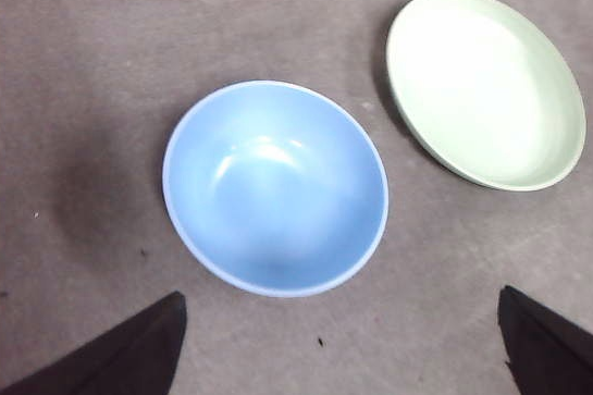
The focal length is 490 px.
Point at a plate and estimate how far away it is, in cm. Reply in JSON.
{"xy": [484, 88], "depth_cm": 45.7}
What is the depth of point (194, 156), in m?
0.301
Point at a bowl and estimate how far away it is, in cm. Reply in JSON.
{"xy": [275, 188], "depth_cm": 33.8}
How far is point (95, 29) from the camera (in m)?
0.344
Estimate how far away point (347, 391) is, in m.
0.318
